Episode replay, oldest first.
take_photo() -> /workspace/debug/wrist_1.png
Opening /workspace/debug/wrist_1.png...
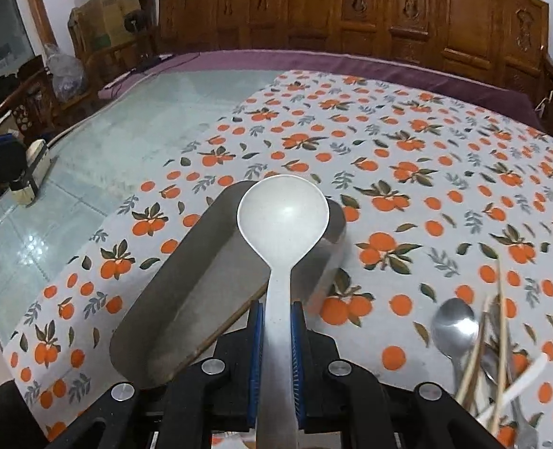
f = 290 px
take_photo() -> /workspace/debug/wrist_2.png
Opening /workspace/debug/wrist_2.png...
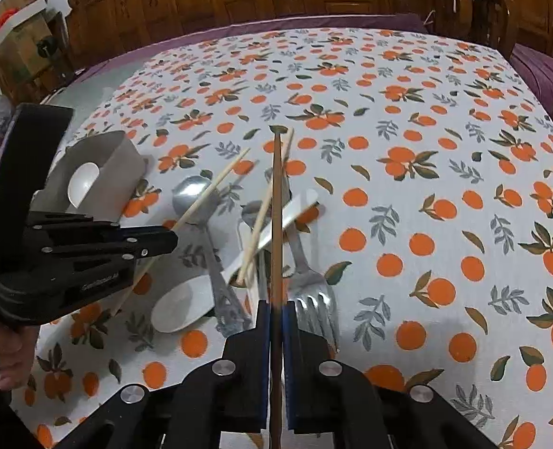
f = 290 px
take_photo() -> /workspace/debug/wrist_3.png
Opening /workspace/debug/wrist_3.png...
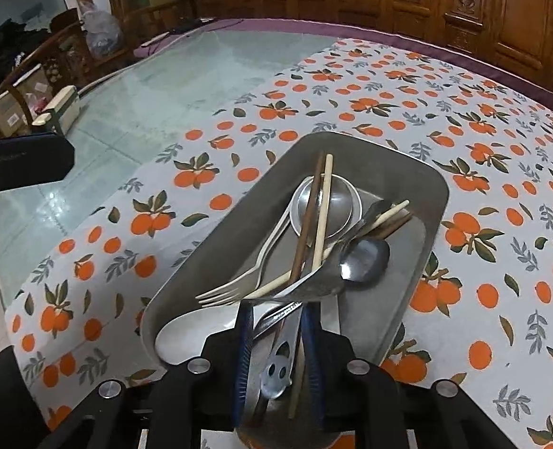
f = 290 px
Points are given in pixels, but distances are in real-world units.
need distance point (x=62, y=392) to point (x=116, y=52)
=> around 184.1 cm
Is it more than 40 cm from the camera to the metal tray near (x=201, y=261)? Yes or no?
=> no
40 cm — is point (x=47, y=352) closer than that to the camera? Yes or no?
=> yes
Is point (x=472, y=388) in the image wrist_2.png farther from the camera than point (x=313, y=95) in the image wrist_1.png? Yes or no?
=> no
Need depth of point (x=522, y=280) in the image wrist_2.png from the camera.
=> around 16.5 cm
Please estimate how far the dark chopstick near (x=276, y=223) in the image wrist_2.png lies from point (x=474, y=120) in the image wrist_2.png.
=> around 30.1 cm
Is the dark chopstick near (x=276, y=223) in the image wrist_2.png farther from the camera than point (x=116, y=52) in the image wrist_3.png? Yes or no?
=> no
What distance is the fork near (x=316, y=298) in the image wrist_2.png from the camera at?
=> around 18.0 cm
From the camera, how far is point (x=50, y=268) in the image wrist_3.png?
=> around 24.4 cm
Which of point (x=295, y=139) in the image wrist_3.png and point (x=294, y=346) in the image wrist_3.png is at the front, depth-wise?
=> point (x=294, y=346) in the image wrist_3.png
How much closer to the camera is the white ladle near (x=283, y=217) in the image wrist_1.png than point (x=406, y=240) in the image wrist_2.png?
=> 3.2 cm
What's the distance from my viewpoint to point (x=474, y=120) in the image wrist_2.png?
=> around 27.9 cm
